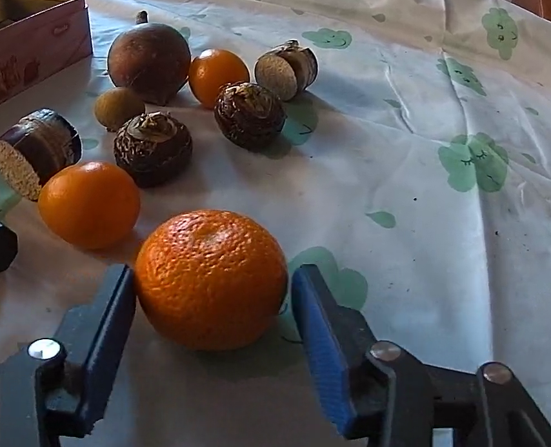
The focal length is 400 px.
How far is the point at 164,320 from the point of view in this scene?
10.4 centimetres

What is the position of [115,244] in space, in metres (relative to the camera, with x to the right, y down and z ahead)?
(-0.061, 0.009, 0.145)

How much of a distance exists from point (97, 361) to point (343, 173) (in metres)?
0.15

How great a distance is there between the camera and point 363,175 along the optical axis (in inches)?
7.64

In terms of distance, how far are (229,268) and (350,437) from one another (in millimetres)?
54

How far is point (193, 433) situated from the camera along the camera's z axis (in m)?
0.10

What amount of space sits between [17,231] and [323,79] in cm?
21.5

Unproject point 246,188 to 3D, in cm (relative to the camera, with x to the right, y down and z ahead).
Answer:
(-1.3, -1.6, 17.9)

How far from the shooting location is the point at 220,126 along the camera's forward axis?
19.3 centimetres

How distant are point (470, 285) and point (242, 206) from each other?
4.11 inches

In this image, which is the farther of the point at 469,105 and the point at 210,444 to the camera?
the point at 469,105

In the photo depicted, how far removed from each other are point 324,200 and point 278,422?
101mm

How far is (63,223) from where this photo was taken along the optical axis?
12.9 cm

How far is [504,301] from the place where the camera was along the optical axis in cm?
14.8

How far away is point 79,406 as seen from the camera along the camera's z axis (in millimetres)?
64

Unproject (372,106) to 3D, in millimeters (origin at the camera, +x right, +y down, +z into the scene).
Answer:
(65, -74, 245)

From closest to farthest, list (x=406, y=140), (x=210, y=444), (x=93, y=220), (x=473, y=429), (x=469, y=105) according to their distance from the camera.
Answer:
(x=473, y=429)
(x=210, y=444)
(x=93, y=220)
(x=406, y=140)
(x=469, y=105)

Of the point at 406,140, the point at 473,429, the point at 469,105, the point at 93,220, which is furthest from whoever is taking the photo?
the point at 469,105

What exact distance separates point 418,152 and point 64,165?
7.23 inches

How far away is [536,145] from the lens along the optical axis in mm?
247

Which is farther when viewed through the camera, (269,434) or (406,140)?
(406,140)

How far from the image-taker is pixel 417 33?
1.155ft

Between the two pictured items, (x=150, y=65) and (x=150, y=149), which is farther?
(x=150, y=65)
